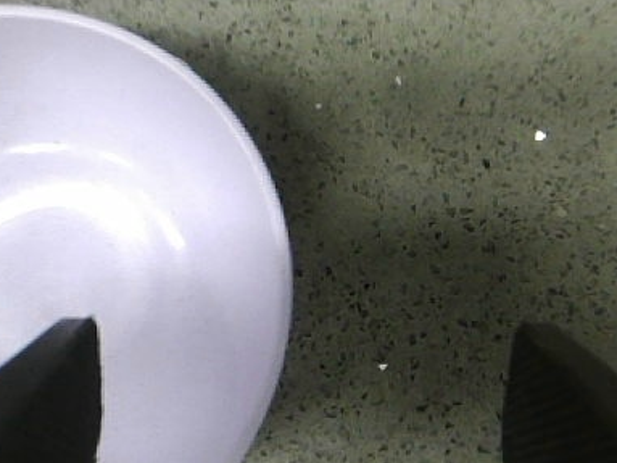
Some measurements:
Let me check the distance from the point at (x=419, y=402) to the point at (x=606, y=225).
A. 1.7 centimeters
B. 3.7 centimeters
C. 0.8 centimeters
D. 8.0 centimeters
D. 8.0 centimeters
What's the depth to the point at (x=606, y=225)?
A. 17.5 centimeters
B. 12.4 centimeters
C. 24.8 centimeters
C. 24.8 centimeters
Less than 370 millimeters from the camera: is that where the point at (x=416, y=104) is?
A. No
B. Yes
B. Yes
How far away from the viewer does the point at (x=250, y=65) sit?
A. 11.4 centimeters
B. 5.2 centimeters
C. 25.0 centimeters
C. 25.0 centimeters
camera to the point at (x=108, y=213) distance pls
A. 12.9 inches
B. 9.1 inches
B. 9.1 inches
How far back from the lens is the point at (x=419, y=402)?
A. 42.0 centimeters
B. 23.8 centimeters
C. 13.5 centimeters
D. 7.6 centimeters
B. 23.8 centimeters
